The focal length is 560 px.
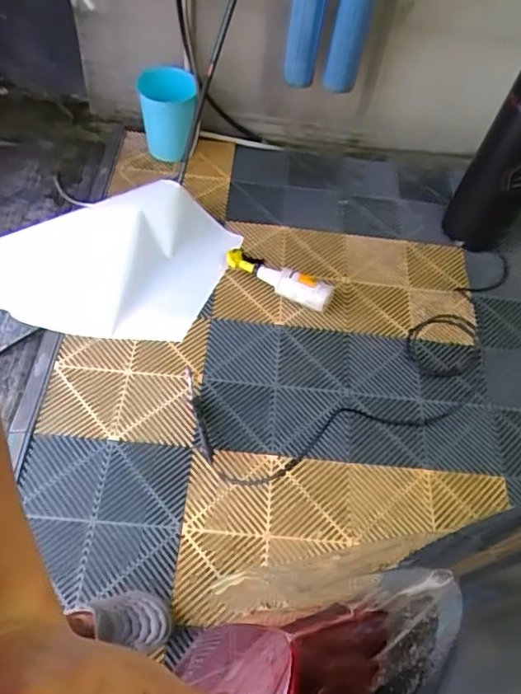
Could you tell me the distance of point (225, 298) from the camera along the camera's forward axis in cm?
162.6

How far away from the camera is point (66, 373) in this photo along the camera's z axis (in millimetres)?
1460

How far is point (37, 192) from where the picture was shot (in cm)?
194.6

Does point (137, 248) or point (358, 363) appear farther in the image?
point (137, 248)

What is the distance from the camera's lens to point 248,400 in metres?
1.433

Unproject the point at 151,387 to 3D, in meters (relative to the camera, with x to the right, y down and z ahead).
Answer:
(-0.281, 0.105, 1.436)

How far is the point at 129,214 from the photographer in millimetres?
1648

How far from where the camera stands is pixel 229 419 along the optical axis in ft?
4.612

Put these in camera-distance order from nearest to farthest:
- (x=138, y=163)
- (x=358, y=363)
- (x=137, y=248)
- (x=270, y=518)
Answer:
1. (x=270, y=518)
2. (x=358, y=363)
3. (x=137, y=248)
4. (x=138, y=163)

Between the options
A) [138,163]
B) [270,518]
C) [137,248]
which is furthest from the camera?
[138,163]

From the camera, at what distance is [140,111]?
1951mm

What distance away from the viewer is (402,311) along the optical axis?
5.095 feet

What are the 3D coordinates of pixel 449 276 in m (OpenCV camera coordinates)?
(0.544, -0.203, 1.603)

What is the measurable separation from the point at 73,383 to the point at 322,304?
0.689m

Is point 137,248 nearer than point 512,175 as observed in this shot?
No

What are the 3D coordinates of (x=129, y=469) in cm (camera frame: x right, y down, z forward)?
(-31.1, 28.9, 131.7)

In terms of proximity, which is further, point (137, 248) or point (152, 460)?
point (137, 248)

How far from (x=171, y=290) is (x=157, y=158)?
0.568 m

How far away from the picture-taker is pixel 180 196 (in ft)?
5.574

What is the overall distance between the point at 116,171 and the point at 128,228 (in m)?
0.407

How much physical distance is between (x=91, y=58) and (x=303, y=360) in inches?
53.61

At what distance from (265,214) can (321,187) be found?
20.6 centimetres

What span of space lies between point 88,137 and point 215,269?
3.095 feet
